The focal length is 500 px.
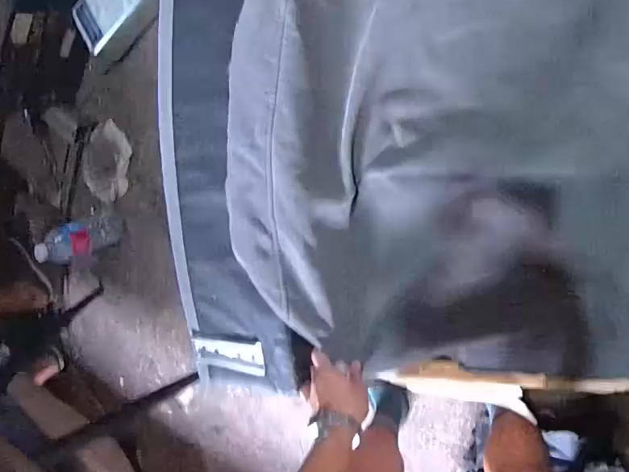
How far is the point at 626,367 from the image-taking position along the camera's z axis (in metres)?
0.544

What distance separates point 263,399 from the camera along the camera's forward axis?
117.8 centimetres

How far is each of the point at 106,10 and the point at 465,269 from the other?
0.946 meters

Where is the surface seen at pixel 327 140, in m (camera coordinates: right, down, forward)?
(0.014, -0.113, 0.593)

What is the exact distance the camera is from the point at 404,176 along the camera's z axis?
0.586 m

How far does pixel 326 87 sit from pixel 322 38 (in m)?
0.063

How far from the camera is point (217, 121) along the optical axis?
1.932 feet

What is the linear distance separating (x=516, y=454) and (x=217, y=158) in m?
0.578

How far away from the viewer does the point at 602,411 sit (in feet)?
2.919

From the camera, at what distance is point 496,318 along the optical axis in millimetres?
594

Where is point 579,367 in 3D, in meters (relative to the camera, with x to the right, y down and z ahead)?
(0.339, 0.183, 0.573)

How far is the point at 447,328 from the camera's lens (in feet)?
2.047

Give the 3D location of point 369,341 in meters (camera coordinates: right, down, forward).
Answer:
(0.070, 0.143, 0.668)

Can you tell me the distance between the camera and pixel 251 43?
547 mm

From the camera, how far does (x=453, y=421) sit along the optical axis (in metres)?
1.045
